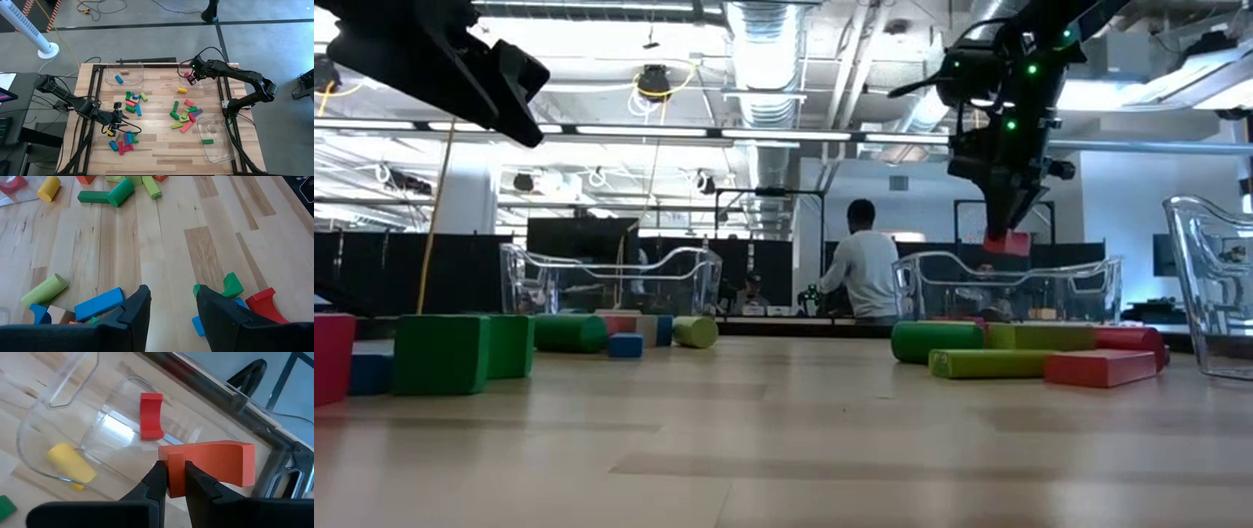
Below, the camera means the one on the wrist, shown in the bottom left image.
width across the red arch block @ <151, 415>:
0.029m
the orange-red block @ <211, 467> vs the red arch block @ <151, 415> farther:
the red arch block
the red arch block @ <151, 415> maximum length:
0.066m
